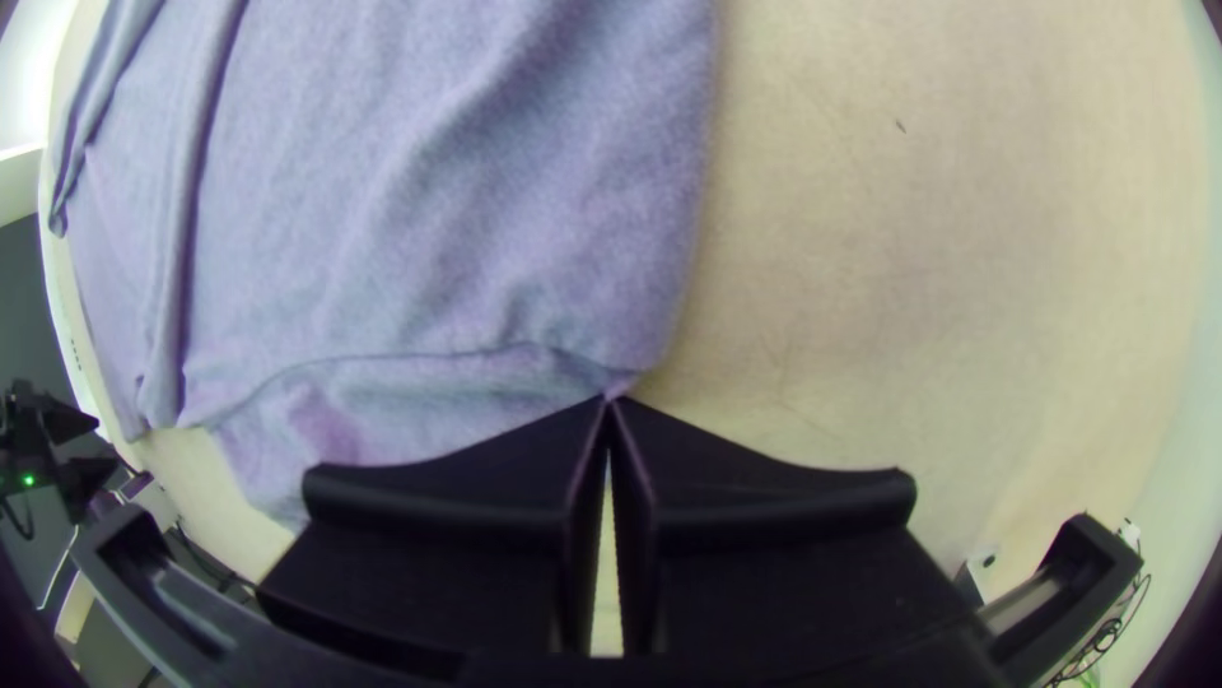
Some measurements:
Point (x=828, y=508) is 70 mm above the table.
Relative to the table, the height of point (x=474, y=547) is 76 mm.
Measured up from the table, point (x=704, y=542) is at 72 mm.
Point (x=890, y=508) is 70 mm above the table.
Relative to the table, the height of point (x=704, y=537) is 72 mm.
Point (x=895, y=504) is 69 mm above the table.
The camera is 101 mm above the table.
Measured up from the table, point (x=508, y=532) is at 75 mm.
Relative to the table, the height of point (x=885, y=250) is 0 mm.
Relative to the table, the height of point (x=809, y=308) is 0 mm.
